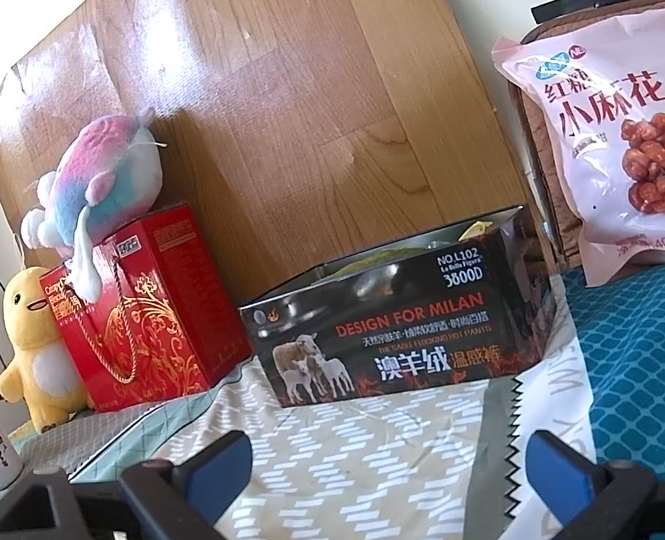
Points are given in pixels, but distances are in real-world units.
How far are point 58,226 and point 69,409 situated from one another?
0.268 m

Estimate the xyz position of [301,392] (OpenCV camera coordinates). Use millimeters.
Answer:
(-23, 88, 353)

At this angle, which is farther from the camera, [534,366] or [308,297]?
[308,297]

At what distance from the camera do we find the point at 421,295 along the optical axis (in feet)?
0.934

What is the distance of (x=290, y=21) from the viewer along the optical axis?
47.4 centimetres

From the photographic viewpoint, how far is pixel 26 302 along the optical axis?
1.843 feet

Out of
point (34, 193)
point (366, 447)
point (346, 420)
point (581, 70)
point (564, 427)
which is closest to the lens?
point (564, 427)

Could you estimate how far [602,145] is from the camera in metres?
0.325

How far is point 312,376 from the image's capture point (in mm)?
344

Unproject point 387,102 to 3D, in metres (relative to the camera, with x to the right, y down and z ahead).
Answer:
(0.050, -0.164, 0.461)

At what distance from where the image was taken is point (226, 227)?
572 mm

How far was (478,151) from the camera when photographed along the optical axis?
0.456m

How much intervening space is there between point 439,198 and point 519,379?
10.56 inches

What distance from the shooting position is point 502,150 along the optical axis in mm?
450

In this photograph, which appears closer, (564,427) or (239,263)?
(564,427)

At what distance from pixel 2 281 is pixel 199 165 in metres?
0.528

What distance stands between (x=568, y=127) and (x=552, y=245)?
14.0cm

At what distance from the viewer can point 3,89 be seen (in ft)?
2.133

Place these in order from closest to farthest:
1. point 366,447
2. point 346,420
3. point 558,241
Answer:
point 366,447 → point 346,420 → point 558,241

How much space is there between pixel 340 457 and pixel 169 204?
438 mm

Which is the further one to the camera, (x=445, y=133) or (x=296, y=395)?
(x=445, y=133)

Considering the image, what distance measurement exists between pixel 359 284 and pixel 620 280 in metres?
0.193

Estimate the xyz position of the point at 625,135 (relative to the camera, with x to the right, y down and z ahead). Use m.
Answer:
(0.213, -0.106, 0.313)
